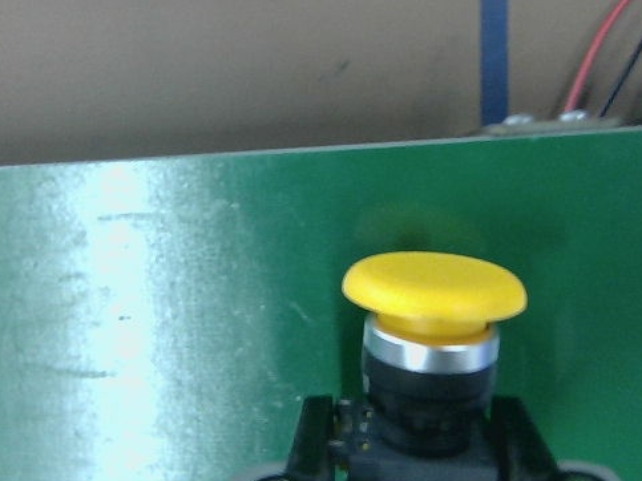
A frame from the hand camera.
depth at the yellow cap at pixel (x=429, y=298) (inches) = 5.4
